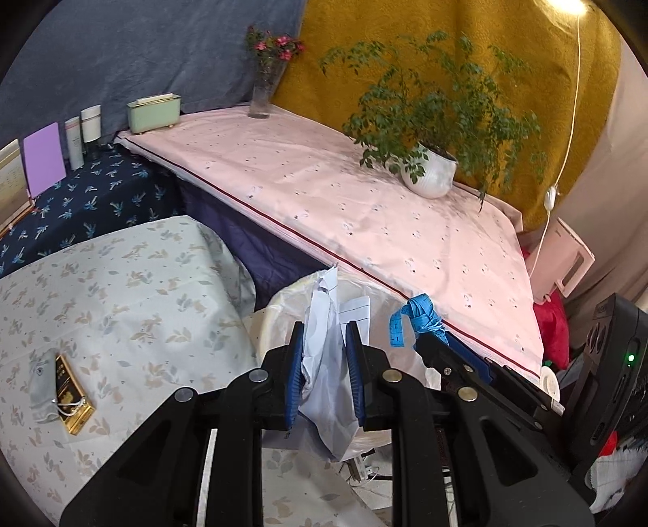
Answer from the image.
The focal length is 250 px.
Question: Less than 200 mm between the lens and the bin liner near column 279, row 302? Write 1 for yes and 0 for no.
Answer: 0

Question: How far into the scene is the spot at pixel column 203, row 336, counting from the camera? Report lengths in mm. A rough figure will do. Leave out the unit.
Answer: 267

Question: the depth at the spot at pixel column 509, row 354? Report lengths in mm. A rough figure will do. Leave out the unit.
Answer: 318

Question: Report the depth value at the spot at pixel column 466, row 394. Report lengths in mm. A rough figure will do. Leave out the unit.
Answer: 62

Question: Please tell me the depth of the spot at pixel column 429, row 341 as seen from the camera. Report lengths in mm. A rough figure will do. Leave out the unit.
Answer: 160

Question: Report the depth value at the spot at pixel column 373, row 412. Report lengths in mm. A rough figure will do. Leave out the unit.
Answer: 65

